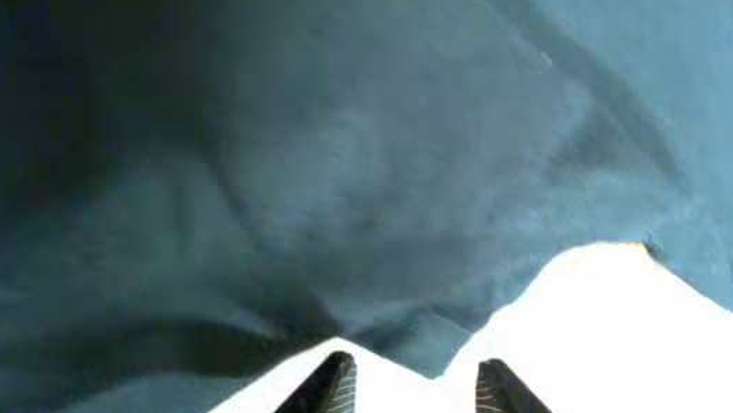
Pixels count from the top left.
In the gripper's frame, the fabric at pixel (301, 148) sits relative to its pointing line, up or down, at 4.1 centimeters up.
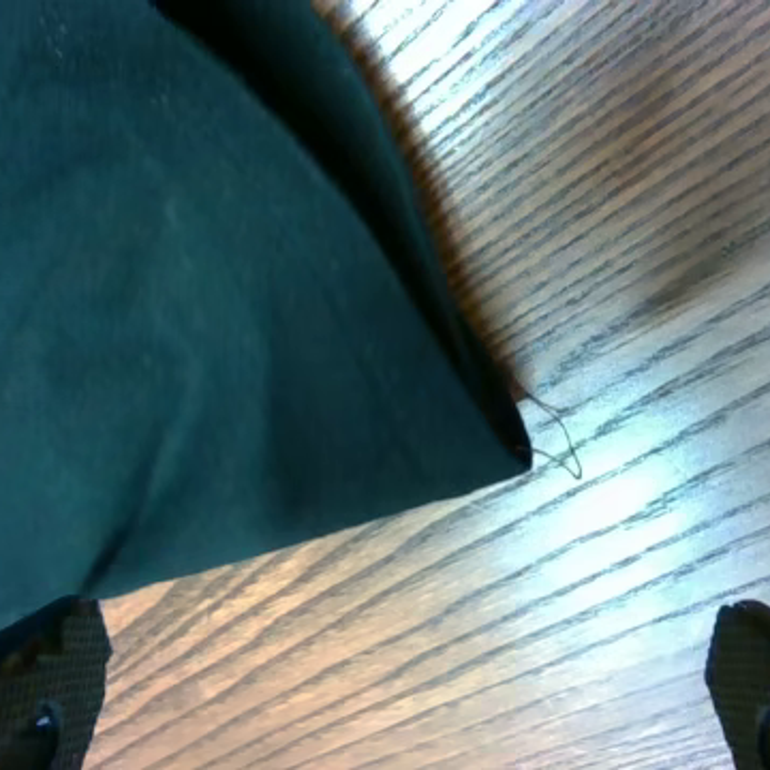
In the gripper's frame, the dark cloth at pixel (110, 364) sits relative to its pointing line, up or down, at 1.1 centimeters up.
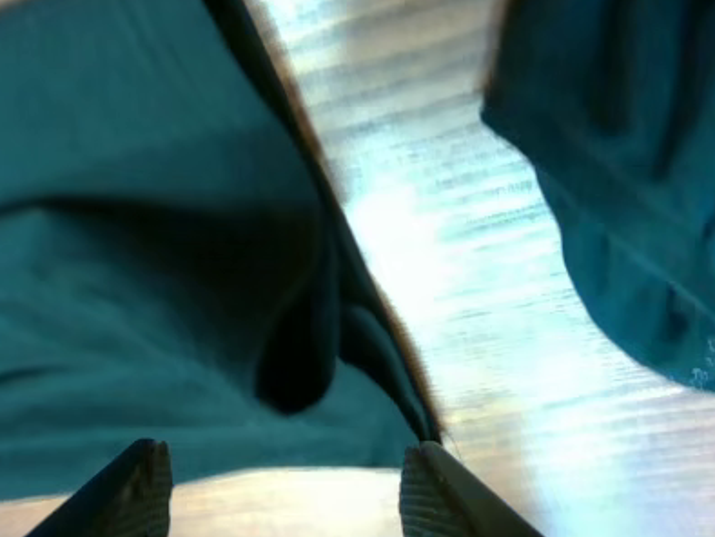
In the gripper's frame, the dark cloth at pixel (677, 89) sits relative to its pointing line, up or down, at 5.2 centimeters up.
